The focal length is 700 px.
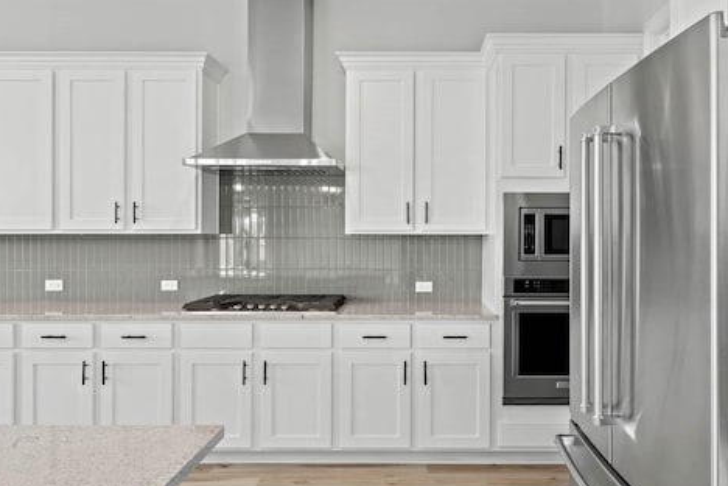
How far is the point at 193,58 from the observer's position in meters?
4.21

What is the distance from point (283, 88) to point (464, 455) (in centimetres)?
240

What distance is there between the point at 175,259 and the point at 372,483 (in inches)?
77.5

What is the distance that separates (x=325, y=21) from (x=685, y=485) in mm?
3843

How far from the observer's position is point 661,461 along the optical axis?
145cm

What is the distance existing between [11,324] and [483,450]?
8.91 ft

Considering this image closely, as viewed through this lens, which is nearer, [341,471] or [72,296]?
[341,471]

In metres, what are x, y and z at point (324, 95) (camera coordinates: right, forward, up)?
(-0.25, 4.58, 0.95)

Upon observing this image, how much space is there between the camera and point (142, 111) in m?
4.25

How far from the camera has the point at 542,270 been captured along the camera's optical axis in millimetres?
3858

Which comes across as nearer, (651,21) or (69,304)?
(651,21)

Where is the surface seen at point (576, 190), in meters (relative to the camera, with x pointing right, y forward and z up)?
(0.64, 2.10, 0.16)

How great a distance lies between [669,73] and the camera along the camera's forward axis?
1410 millimetres

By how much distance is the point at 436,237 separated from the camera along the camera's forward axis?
4527 millimetres

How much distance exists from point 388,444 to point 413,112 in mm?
1919

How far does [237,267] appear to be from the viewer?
4.63 metres

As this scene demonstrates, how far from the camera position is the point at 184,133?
4250 mm

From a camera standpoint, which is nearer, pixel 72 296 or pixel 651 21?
pixel 651 21

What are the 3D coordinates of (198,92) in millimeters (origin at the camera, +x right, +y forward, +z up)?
(-979, 4240, 891)

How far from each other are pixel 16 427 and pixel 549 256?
2892 millimetres

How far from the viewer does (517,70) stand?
12.8ft
